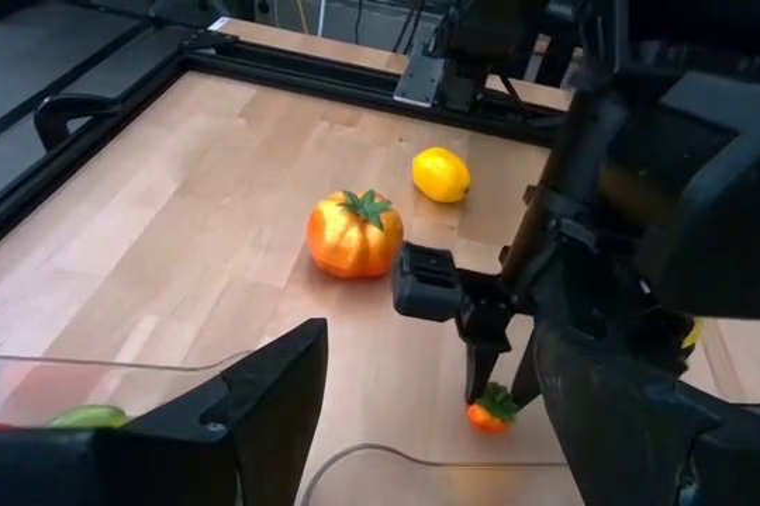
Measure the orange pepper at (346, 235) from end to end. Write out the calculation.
True size ≈ 8.0 cm
Edges: (306, 237), (401, 233)
Size in the image = sqrt((401 - 306)^2 + (237 - 233)^2) = 95 px
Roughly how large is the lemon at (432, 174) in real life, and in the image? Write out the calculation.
True size ≈ 6.0 cm
Edges: (411, 174), (470, 174)
Size in the image = 470 - 411 = 59 px
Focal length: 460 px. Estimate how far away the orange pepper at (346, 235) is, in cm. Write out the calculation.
Distance = focal length * true size / size in the image = 460 * 8.0 / 95 = 38.7 cm
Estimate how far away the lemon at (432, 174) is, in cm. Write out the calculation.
Distance = focal length * true size / size in the image = 460 * 6.0 / 59 = 46.8 cm
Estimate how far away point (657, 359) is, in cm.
19.3
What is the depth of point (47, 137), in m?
0.457
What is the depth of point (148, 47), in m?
2.376
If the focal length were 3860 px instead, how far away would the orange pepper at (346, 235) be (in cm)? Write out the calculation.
Distance = focal length * true size / size in the image = 3860 * 8.0 / 95 = 325.1 cm
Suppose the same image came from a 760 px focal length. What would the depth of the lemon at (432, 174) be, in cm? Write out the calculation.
Distance = focal length * true size / size in the image = 760 * 6.0 / 59 = 77.3 cm
